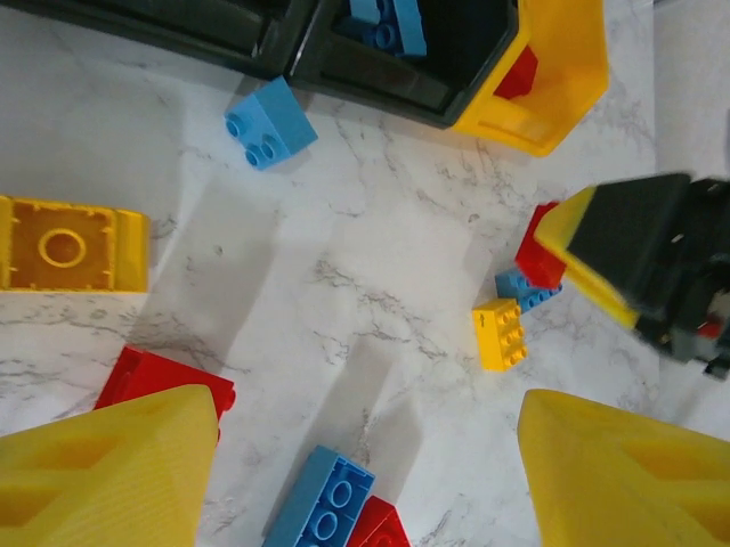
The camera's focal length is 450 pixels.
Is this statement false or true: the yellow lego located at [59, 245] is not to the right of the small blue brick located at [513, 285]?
true
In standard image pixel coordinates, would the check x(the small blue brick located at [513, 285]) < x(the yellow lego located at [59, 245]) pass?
no
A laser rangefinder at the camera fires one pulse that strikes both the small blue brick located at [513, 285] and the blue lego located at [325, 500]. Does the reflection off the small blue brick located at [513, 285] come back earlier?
no
